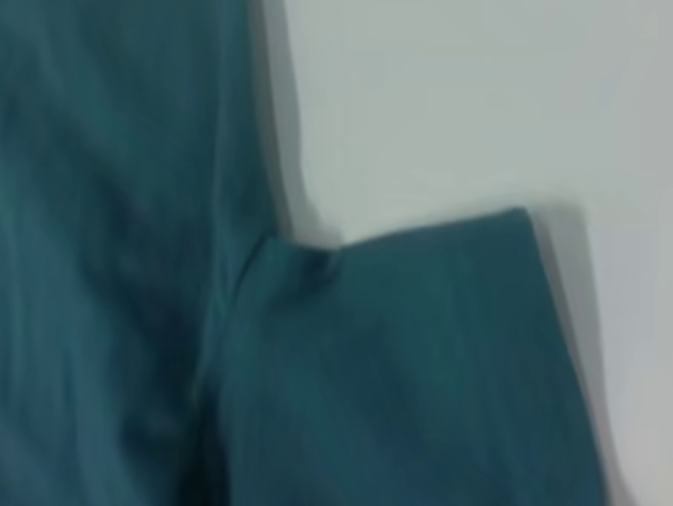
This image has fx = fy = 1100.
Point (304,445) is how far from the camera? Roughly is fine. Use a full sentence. Seen from the camera, point (304,445) lies at a depth of 283 millimetres.
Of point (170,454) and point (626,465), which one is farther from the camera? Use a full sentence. When point (626,465) and point (170,454) are compared by camera distance, the farther is point (170,454).
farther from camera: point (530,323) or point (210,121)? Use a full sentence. Of point (530,323) and point (210,121), the camera is farther from point (210,121).
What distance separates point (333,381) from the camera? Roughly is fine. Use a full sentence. The distance between the camera and point (333,381) comes out to 286 millimetres.
